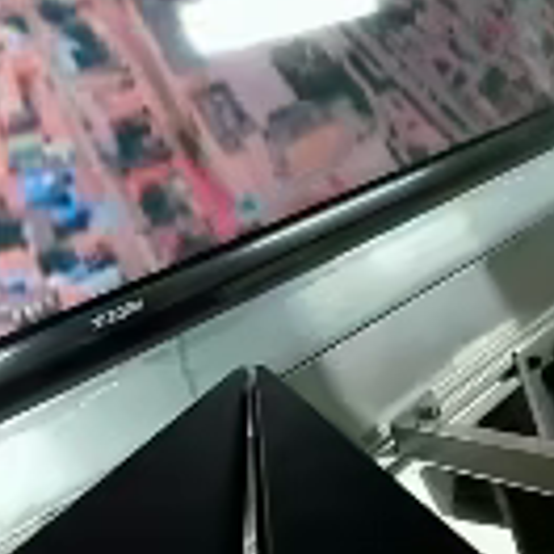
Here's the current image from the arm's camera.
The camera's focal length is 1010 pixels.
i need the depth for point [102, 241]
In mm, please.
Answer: 440 mm
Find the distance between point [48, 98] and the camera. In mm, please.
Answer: 429 mm
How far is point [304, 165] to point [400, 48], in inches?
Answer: 5.0 in
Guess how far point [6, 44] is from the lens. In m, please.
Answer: 0.418 m
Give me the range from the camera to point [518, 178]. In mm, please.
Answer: 658 mm
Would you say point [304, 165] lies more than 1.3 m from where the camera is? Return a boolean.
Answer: false
